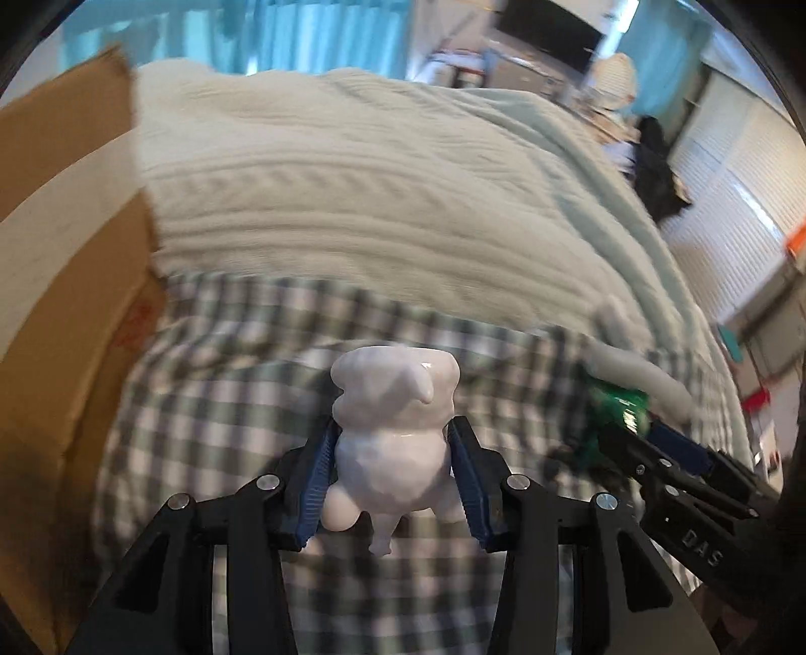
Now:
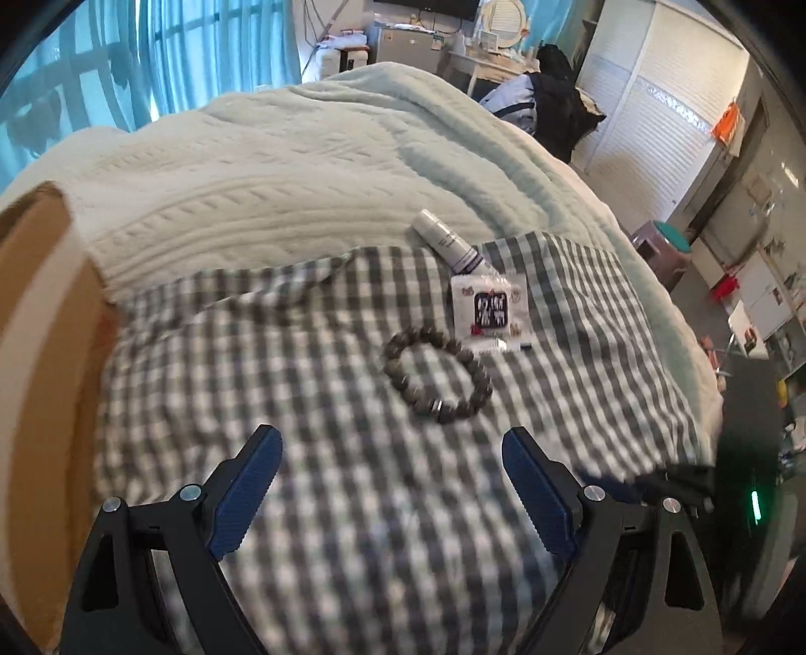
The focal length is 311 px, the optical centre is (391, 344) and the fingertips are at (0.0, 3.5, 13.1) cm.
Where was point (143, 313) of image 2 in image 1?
[209, 310]
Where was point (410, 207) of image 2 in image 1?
[594, 282]
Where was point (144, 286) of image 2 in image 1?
[218, 268]
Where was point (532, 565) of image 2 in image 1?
out of view
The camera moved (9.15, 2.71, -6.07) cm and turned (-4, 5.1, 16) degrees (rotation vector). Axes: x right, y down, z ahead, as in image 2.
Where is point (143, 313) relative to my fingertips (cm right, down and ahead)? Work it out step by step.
In image 1: (209, 310)
Lens distortion: too large to triangulate
Depth ≈ 19.0 cm
Right of the camera ≈ -20.0 cm
Down from the camera ≈ -2.6 cm
Offset = (right, down, depth) − fingertips = (-20.0, -2.6, 19.0) − (0.0, 3.5, 13.1) = (-20.0, -6.1, 5.9) cm
Between the fingers? no
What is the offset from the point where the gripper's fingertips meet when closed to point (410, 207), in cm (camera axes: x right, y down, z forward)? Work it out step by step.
In image 1: (594, 282)
Lens distortion: too large to triangulate
Depth ≈ 25.1 cm
Right of the camera ≈ 1.7 cm
Down from the camera ≈ -11.9 cm
Offset = (right, down, depth) − fingertips = (1.7, -11.9, 25.1) − (0.0, 3.5, 13.1) = (1.7, -15.4, 12.0) cm
Between the fingers? no
